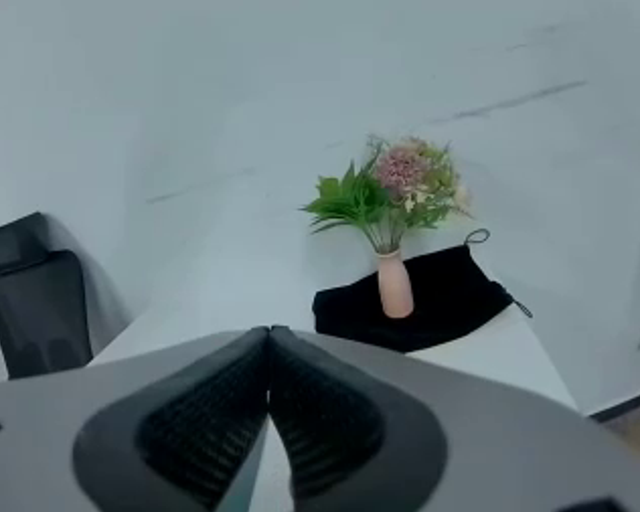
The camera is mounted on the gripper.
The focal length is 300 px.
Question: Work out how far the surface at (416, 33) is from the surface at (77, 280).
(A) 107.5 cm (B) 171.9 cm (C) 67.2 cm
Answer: A

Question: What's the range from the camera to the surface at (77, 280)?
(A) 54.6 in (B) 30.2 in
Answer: B

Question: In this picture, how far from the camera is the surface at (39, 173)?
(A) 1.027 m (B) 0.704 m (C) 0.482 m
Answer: B

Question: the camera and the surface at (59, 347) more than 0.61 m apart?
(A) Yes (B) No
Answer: A

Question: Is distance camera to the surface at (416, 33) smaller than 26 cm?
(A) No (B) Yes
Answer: A

